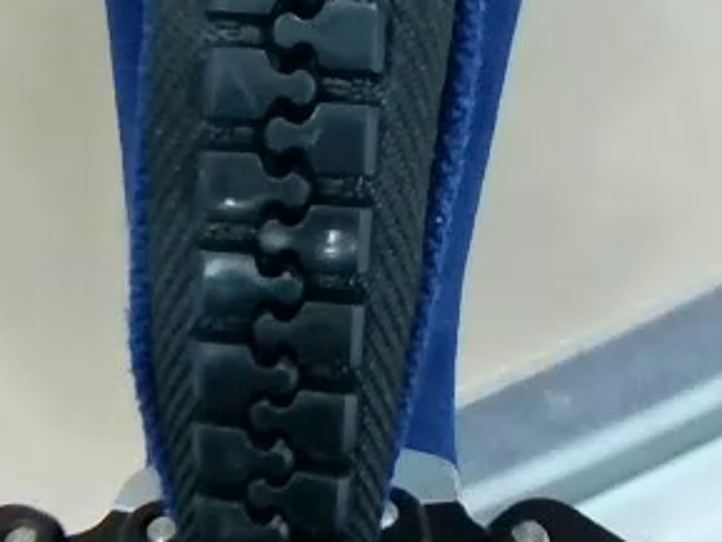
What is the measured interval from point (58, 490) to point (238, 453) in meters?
0.374

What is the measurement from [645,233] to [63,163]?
217mm

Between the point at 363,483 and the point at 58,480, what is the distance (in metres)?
0.371

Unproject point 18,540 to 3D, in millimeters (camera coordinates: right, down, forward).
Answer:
(-42, 34, 105)

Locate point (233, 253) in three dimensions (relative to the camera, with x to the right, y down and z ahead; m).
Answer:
(-0.010, -0.001, 0.068)

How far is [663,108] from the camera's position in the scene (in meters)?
0.300

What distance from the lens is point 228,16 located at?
6.4cm

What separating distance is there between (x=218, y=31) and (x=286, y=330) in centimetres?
2.3

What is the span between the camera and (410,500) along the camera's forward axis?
0.110 m

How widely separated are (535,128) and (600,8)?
48 mm

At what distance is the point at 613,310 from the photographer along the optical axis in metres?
0.341

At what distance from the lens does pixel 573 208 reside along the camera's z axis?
322 mm

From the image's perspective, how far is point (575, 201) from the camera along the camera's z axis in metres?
0.320

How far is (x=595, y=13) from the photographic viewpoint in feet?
0.946

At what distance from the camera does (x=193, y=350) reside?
72 millimetres

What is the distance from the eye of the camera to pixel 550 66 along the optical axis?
11.77 inches

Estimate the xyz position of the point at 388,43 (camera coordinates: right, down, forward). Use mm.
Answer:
(2, -16, 64)
